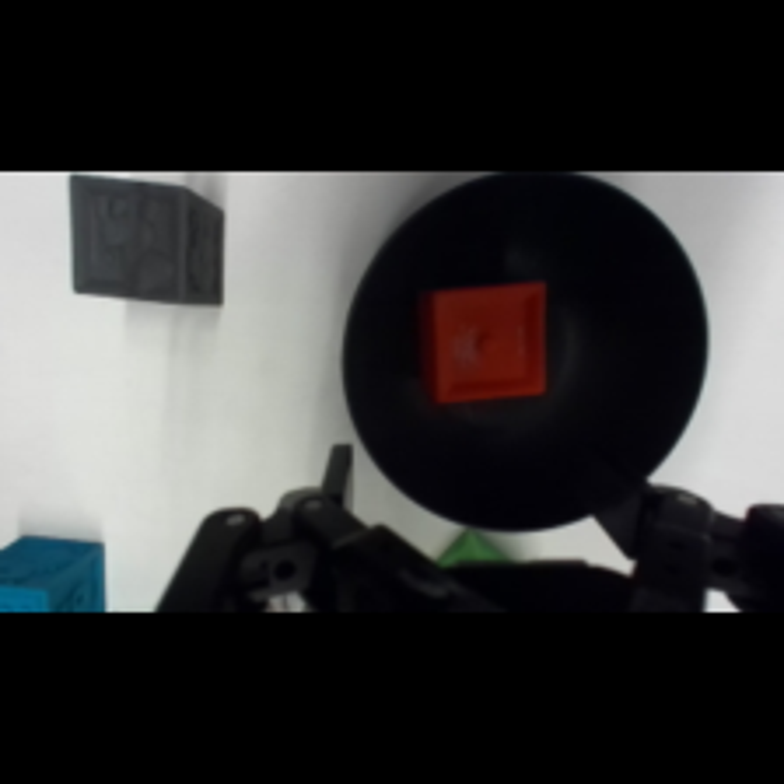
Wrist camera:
<question>open gripper how much for the red cube? Round it. Spell it out.</question>
<answer>six centimetres</answer>
<question>How far off is the black bowl seen at 628,323 from the red cube seen at 477,344? Round it. Spell it out.</question>
<answer>nine centimetres</answer>
